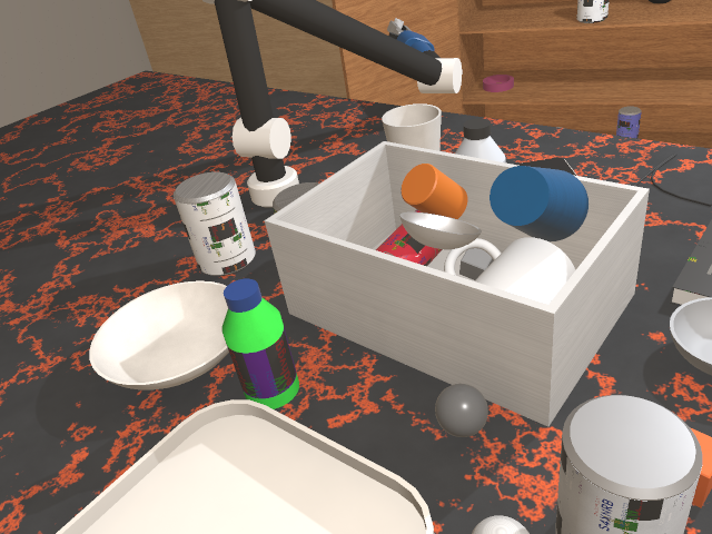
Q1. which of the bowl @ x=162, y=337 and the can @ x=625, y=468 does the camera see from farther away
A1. bowl

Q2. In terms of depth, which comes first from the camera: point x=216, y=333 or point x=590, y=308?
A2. point x=590, y=308

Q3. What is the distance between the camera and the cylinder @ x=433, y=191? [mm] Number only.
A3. 606

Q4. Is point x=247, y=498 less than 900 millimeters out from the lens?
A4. yes

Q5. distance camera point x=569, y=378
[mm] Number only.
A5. 507

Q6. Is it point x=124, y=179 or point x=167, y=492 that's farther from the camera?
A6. point x=124, y=179

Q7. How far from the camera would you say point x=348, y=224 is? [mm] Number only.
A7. 699

